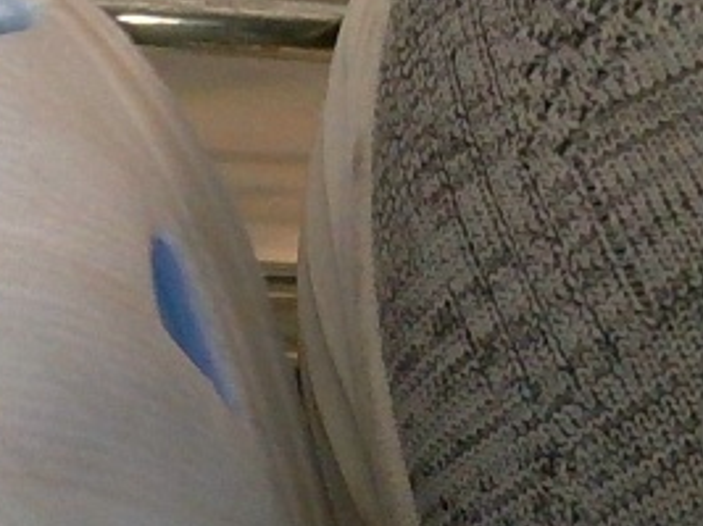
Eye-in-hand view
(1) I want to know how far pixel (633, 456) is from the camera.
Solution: 9.5 centimetres
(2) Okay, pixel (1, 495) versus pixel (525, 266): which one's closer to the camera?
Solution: Pixel (1, 495)
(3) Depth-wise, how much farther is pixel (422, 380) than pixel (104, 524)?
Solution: 3.1 centimetres
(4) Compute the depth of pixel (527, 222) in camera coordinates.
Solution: 10.8 centimetres
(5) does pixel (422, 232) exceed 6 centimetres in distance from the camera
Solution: Yes
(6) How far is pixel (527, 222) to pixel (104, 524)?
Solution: 5.2 centimetres
